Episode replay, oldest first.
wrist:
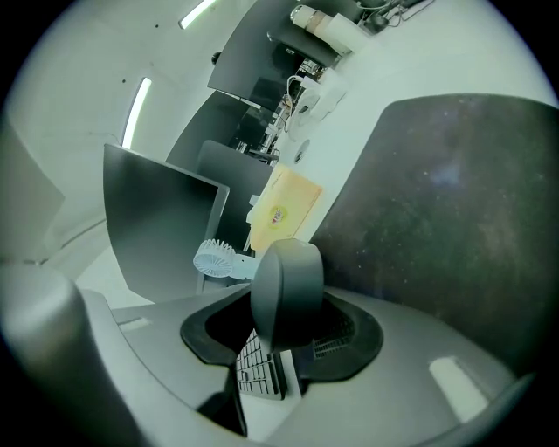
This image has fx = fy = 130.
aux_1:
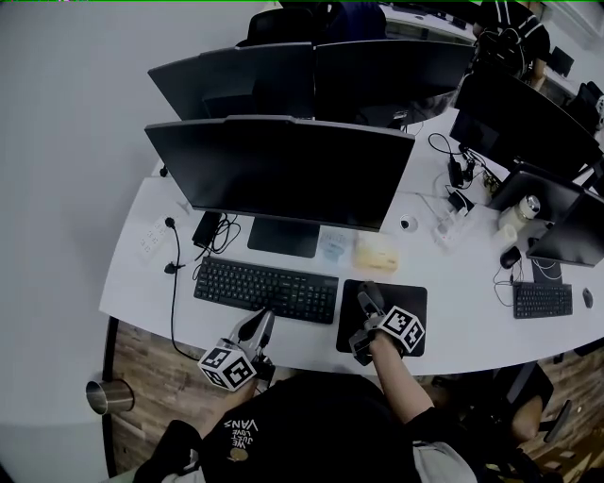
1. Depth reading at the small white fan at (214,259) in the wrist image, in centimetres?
20 cm.
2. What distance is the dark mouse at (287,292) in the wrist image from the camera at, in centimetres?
7 cm.
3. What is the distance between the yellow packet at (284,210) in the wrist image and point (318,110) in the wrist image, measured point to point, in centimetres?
25 cm.
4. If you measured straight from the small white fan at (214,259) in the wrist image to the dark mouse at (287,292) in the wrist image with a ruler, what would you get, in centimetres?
18 cm.
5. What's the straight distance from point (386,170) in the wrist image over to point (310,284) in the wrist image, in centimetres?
10 cm.
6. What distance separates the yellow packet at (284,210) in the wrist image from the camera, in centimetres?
17 cm.
